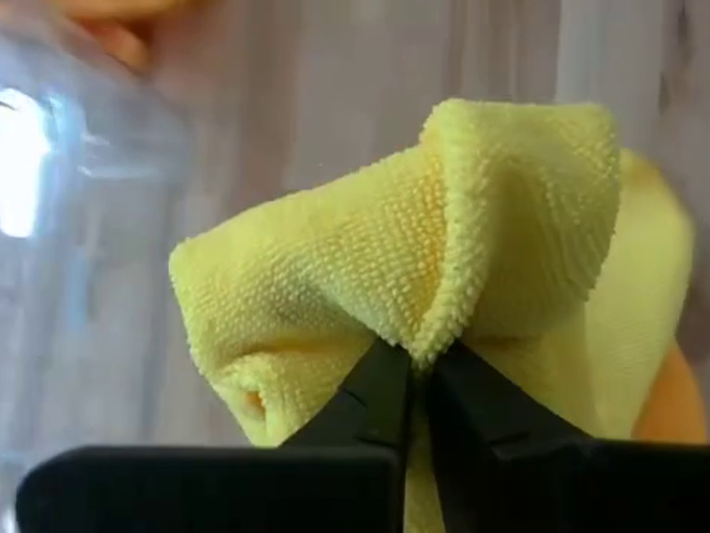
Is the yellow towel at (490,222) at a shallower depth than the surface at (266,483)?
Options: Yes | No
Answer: No
